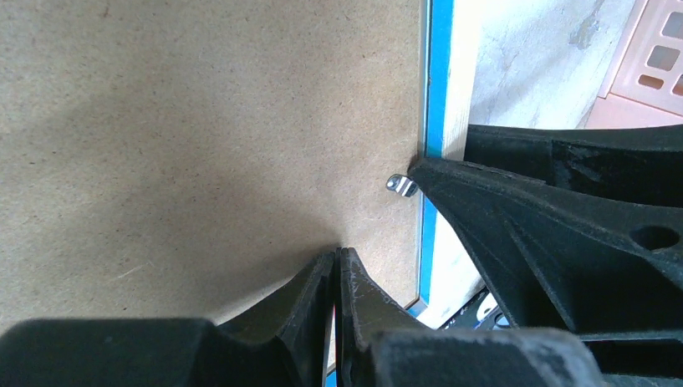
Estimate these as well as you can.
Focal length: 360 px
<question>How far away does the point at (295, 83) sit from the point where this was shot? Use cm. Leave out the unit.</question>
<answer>9.8</answer>
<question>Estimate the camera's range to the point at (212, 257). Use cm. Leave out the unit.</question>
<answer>11.3</answer>
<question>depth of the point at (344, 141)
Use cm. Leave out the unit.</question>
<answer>12.0</answer>
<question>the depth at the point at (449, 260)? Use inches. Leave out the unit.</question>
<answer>9.3</answer>
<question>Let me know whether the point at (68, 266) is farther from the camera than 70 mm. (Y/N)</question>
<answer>Y.</answer>
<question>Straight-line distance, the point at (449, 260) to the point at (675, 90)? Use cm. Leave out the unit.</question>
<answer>18.9</answer>
